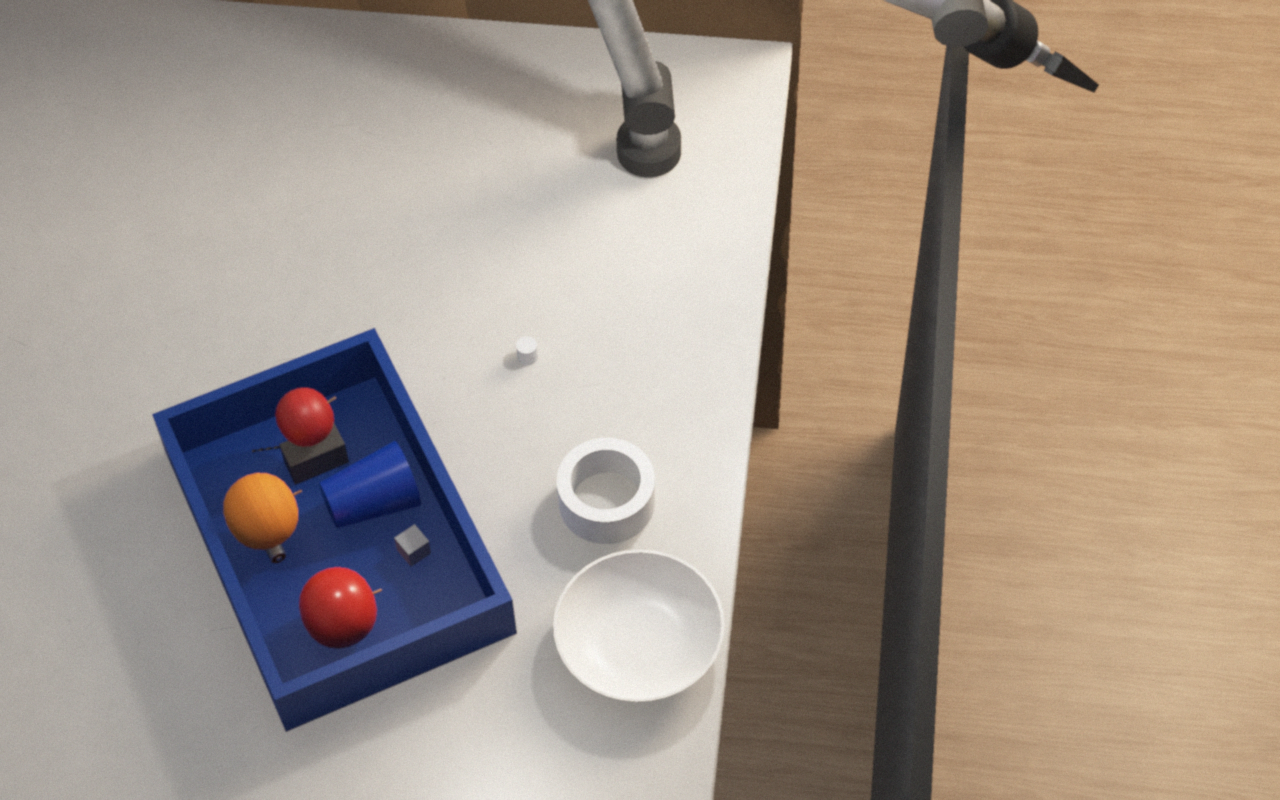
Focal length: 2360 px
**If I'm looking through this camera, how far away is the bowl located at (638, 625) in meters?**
2.48

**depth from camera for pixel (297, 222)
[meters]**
2.78

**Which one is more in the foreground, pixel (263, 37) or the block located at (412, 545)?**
block located at (412, 545)

